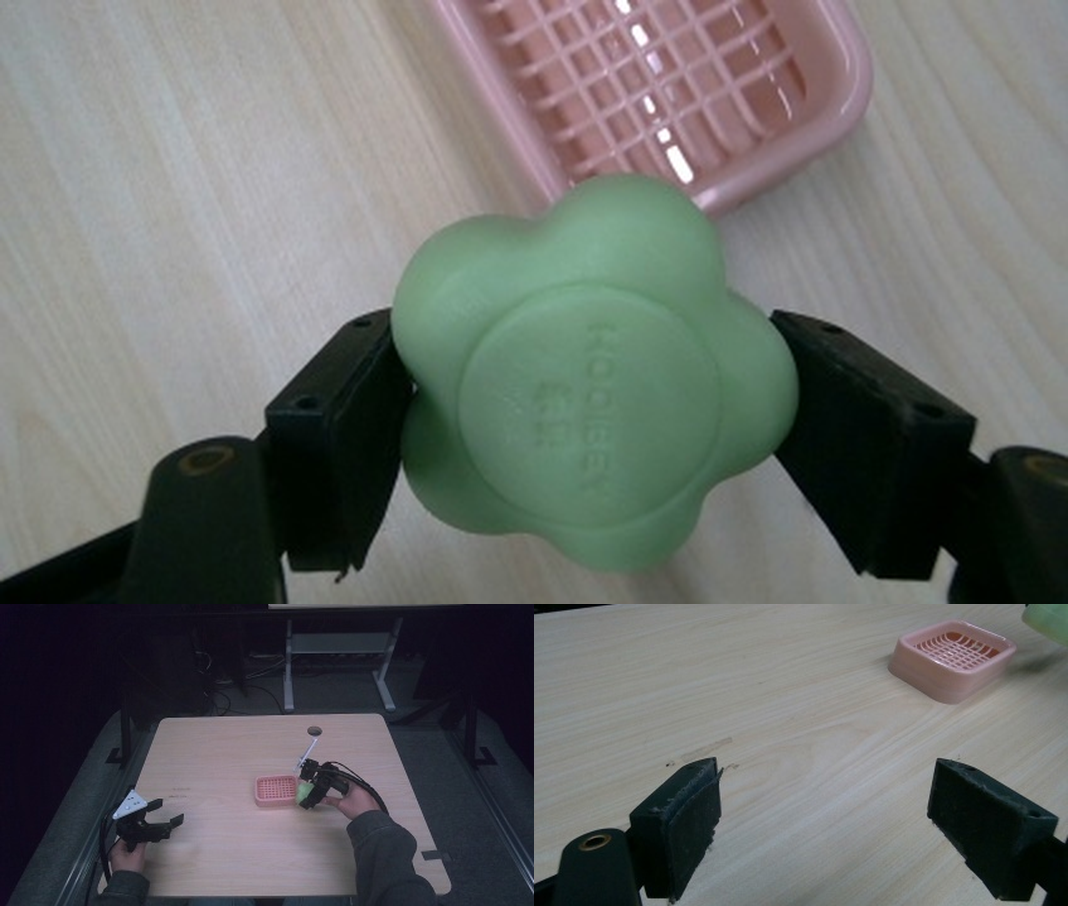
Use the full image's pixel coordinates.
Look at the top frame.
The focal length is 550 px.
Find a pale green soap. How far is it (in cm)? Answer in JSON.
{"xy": [593, 388], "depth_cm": 7.0}
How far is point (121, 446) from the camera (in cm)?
16.0
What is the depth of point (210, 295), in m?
0.160
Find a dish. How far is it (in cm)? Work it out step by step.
Position in the image: (704, 87)
Endpoints: (492, 106), (865, 106)
Apparent span = 865 - 492 = 373 px
Physical span ≈ 8.6 cm
Distance = focal length × physical span / apparent span = 550 × 8.6 / 373 = 12.7 cm
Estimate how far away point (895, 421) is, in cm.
6.6
